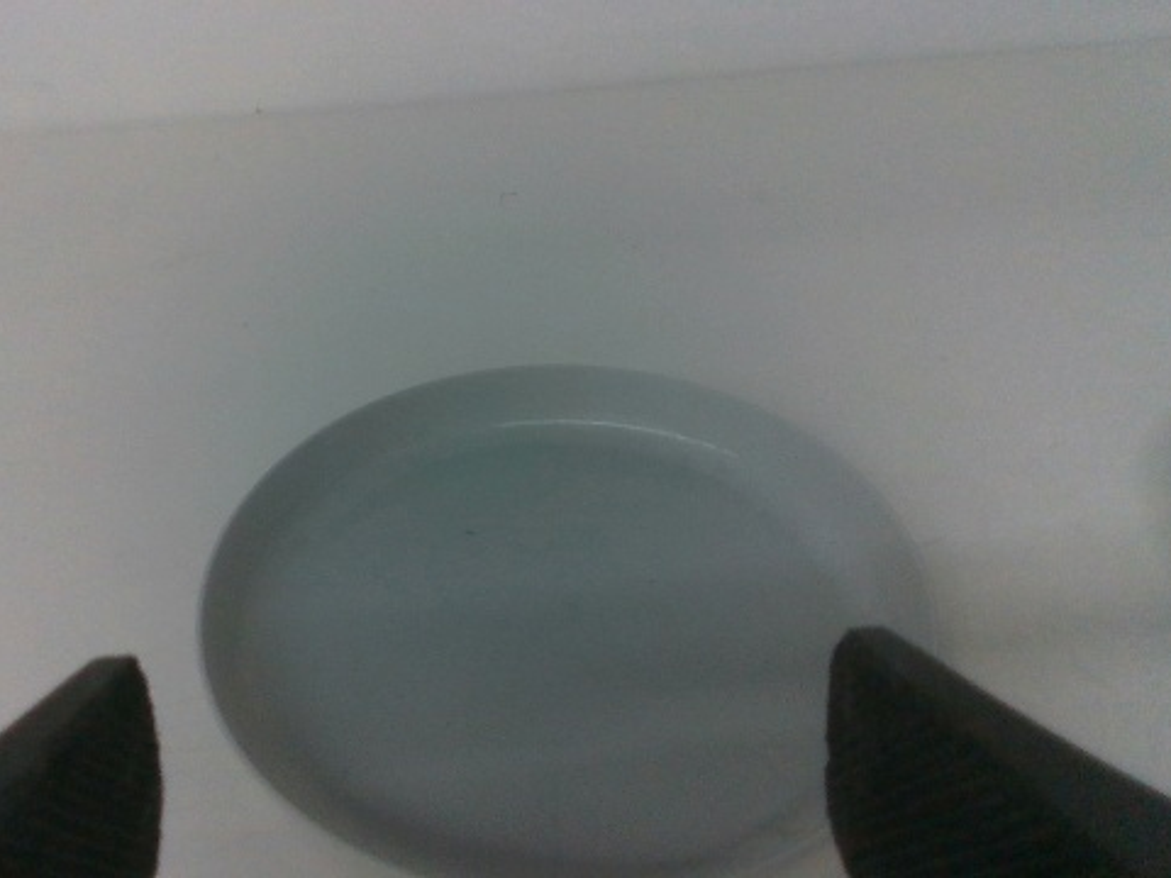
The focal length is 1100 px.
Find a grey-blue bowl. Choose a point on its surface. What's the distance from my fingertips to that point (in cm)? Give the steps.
Where the fingertips would meet: at (502, 727), depth ~ 11.9 cm
Grey-blue bowl: at (537, 608), depth ~ 30.6 cm
Forward = object depth - fingertip depth = 30.6 - 11.9 = 18.7 cm
Right of the fingertips ~ 1.6 cm
Down from the fingertips ~ 1.6 cm
Total distance = sqrt(forward**2 + right**2 + down**2) = sqrt(18.7**2 + 1.6**2 + 1.6**2) = 18.8 cm
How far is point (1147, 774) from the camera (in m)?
0.254
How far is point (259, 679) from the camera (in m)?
0.290
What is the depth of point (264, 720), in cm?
27.9
